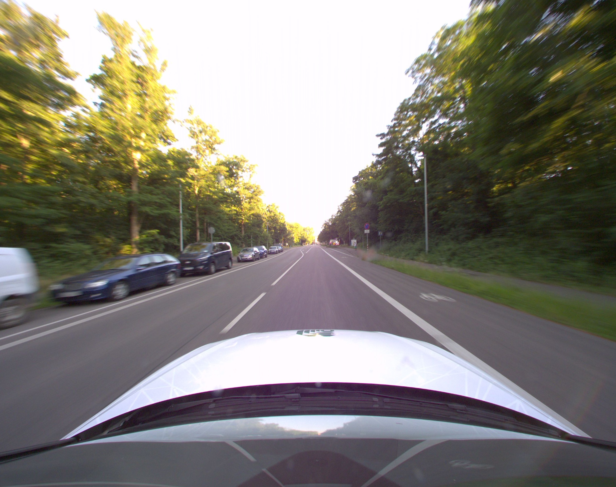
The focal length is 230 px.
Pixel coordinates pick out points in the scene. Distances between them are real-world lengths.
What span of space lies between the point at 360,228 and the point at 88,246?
31.8m

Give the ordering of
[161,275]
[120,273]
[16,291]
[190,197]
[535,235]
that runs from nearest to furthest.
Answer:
[16,291]
[120,273]
[161,275]
[535,235]
[190,197]

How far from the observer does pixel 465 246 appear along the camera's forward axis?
48.5 feet

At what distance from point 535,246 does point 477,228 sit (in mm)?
8050

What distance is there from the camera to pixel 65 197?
1557 cm

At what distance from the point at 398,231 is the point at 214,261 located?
2350 centimetres

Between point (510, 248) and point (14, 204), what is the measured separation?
24.0m

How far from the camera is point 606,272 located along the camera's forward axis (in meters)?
7.86

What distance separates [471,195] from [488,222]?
2550 millimetres

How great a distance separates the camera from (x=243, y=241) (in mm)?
44115

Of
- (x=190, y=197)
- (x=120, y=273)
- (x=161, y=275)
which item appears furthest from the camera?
(x=190, y=197)

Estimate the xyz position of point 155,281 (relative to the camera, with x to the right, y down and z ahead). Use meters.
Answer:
(-6.22, 1.52, 9.12)

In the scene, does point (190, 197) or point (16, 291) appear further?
point (190, 197)

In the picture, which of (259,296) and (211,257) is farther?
(211,257)

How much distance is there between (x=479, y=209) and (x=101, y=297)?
22.8 m

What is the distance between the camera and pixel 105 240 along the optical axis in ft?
54.7

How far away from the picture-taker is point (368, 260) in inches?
802

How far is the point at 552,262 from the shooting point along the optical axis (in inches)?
385

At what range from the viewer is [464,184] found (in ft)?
63.4

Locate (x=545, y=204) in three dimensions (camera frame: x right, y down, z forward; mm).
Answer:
(10595, -1691, 10469)

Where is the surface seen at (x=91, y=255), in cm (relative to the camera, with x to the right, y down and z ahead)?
(-1385, 85, 1445)

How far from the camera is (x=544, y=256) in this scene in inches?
409

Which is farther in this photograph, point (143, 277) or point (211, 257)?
point (211, 257)
